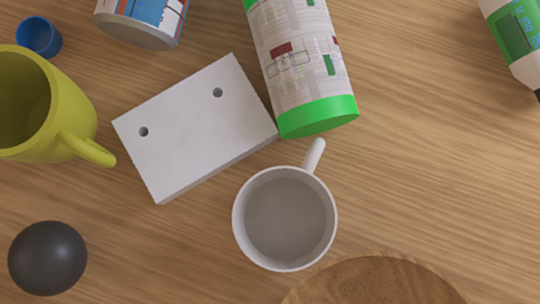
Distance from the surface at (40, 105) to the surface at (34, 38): 2.3in
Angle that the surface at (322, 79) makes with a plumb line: 74°
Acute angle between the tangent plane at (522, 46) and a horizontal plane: 47°
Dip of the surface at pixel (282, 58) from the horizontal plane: 30°
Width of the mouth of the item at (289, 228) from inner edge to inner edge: 2.8in
